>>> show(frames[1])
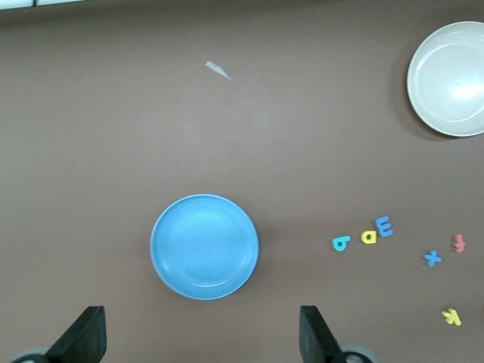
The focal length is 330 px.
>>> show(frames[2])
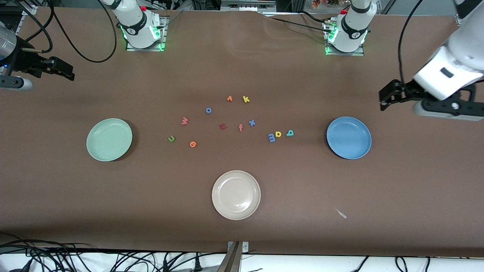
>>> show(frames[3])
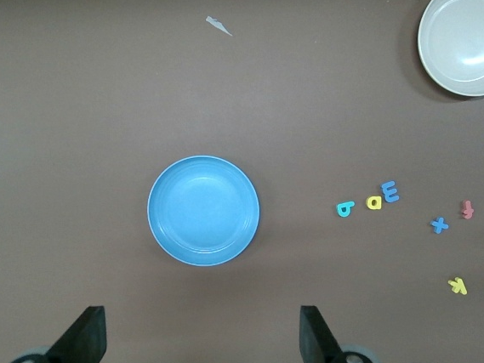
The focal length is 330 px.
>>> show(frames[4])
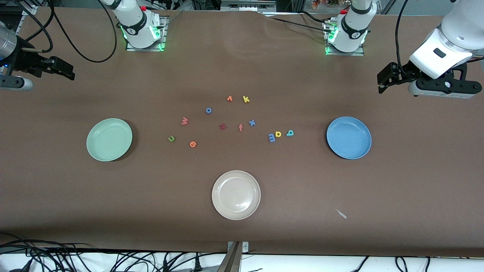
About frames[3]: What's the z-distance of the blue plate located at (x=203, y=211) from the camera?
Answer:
I'd estimate 59.8cm.
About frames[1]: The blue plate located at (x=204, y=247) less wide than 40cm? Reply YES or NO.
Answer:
YES
